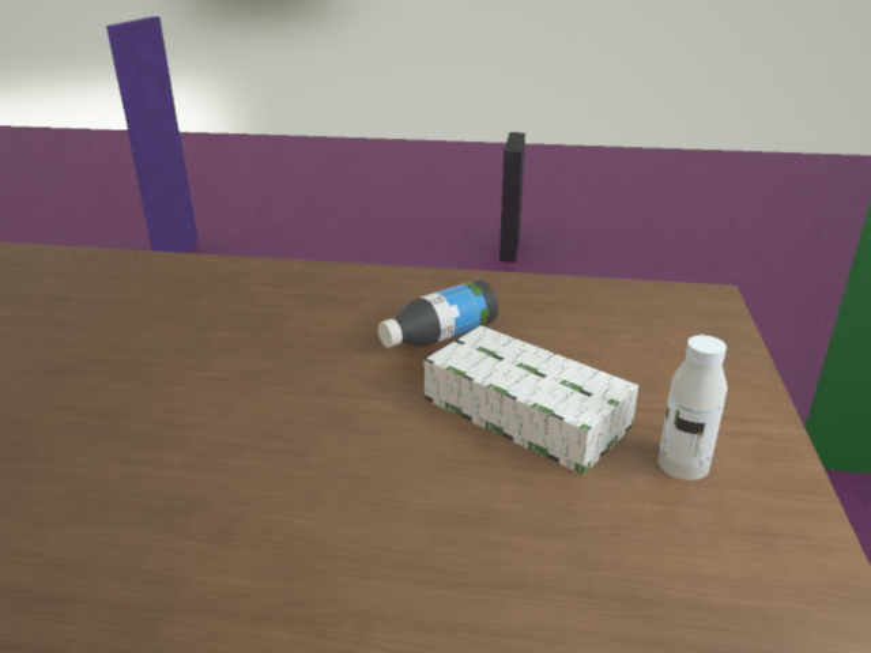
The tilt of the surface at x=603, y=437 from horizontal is 90 deg.
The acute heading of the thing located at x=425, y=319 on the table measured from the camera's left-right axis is 36 deg.
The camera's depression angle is 28 deg.
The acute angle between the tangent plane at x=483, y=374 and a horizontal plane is 0 deg.
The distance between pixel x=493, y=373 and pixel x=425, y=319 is 142 mm.
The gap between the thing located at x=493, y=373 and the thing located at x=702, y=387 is 39 mm.
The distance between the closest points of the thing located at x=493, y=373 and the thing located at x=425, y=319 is 49 mm.
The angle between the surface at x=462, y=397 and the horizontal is 90 deg.
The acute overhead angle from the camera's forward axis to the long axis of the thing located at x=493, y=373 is 50 deg.
